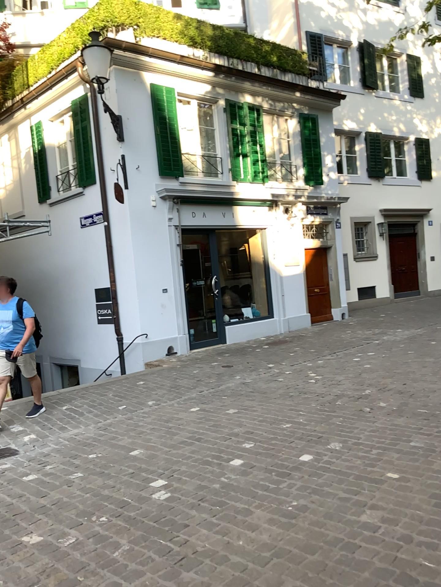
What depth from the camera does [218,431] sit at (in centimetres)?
455

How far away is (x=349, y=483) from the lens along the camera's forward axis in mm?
3023

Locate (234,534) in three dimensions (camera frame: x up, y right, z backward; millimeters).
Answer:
(-1302, 78, -2576)

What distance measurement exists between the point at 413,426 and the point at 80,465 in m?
2.71

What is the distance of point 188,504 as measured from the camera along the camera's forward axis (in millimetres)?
3002

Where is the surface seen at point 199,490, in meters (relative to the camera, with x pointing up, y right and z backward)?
(-1.33, -0.13, -3.19)

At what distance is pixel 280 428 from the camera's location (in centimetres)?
434

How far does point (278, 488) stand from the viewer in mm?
3088

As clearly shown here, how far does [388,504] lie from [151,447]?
2204 millimetres

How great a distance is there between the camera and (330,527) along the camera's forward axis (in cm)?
253

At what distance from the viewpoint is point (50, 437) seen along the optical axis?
4996mm

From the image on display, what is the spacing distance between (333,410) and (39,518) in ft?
9.17

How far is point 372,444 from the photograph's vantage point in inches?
144

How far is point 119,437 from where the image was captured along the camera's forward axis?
185 inches

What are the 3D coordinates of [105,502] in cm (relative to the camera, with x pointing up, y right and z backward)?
(-139, -73, -315)
